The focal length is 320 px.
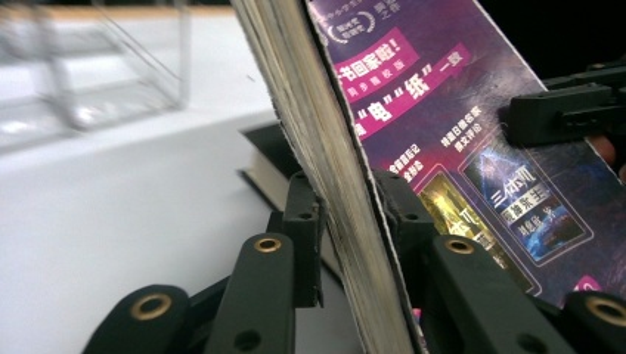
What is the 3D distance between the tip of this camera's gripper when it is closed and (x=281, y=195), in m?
0.092

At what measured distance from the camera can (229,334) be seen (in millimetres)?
48

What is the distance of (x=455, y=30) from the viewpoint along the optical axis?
18.0 cm

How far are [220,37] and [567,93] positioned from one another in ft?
1.167

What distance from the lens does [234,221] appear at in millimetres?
201

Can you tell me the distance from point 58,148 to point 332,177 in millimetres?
210

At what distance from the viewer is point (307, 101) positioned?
7.9 centimetres

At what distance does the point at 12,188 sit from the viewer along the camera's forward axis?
0.177m

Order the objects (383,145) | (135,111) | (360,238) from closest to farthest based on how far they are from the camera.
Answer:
(360,238) → (383,145) → (135,111)

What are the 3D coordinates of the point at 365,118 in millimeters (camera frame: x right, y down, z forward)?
(25, -29, 155)

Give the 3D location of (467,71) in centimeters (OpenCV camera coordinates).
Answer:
(8.4, -5.8, 17.4)

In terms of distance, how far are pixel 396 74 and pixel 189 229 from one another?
0.479ft

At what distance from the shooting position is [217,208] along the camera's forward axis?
20.5 cm

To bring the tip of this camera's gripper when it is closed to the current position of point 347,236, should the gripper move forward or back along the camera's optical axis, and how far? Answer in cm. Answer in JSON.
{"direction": "back", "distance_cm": 2.9}

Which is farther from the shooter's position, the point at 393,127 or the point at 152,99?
the point at 152,99

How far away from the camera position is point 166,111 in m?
0.260

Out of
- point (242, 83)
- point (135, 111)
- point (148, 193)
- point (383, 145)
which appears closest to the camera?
point (383, 145)

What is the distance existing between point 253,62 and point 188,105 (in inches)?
4.62

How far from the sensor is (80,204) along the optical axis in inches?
7.15

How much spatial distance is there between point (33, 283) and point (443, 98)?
8.61 inches

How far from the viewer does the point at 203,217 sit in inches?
7.77

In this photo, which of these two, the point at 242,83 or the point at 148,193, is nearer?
the point at 148,193

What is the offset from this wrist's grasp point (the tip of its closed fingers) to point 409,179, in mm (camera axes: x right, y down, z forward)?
(33, -7, 30)

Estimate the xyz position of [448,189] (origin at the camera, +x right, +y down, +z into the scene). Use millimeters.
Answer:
(63, 6, 151)

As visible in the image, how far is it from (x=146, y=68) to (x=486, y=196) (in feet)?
0.981

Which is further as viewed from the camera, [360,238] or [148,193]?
[148,193]

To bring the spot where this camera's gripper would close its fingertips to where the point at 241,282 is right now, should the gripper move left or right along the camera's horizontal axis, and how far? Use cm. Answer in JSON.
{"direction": "left", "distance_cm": 2.3}
